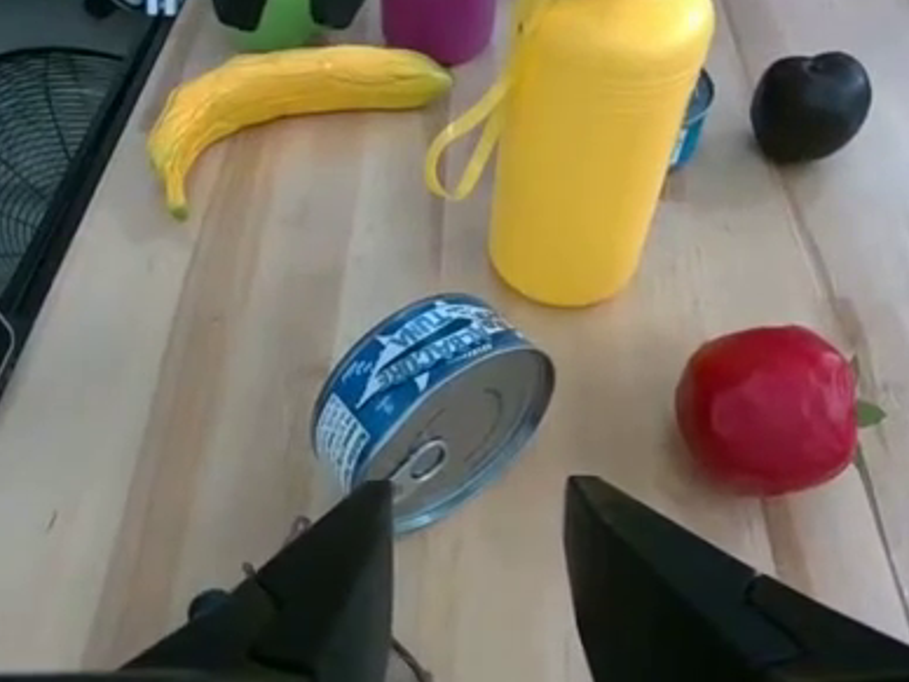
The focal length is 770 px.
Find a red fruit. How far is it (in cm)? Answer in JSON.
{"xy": [767, 415], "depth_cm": 26.1}
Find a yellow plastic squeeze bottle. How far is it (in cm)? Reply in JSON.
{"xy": [579, 113], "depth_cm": 27.5}
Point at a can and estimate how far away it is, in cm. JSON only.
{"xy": [434, 397], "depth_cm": 23.2}
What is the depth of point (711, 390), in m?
0.274
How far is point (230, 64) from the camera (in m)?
0.417
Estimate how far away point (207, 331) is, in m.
0.350
